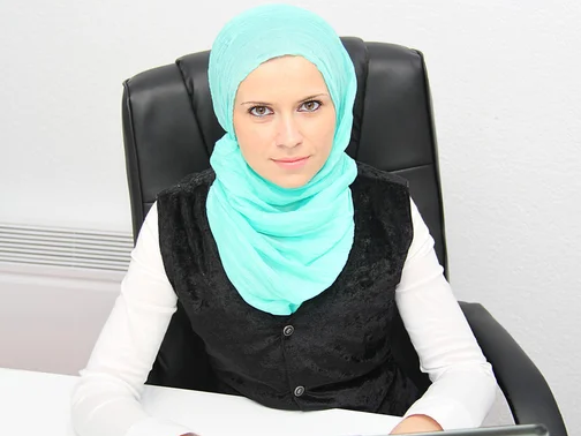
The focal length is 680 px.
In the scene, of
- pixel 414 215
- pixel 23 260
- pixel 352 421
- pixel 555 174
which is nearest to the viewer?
pixel 352 421

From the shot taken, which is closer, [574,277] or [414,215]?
[414,215]

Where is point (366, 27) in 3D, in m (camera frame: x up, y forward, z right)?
(0.40, 1.42, 0.16)

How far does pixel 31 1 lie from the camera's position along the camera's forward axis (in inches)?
60.7

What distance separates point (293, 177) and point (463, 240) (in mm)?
755

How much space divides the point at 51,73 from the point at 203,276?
84cm

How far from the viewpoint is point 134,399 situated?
0.93 meters

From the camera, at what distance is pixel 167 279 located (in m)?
1.01

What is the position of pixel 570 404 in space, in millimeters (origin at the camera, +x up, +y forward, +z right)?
(-459, 1659, 688)

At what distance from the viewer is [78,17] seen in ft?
5.01

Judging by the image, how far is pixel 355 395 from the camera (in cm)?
107

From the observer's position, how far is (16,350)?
1825mm

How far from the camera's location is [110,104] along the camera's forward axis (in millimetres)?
1591

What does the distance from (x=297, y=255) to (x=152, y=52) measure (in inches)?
29.7

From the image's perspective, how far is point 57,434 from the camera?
87 cm

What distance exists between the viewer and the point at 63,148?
1.65 meters

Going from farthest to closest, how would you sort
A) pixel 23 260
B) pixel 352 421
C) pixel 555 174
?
pixel 23 260
pixel 555 174
pixel 352 421

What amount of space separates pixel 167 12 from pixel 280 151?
73 cm

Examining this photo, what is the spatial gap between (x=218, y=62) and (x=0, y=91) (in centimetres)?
92

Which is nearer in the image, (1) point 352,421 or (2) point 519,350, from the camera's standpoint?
(1) point 352,421

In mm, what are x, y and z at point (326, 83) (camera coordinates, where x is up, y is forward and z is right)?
(177, 900, 48)

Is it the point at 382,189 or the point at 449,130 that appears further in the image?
the point at 449,130

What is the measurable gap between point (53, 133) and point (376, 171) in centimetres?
93
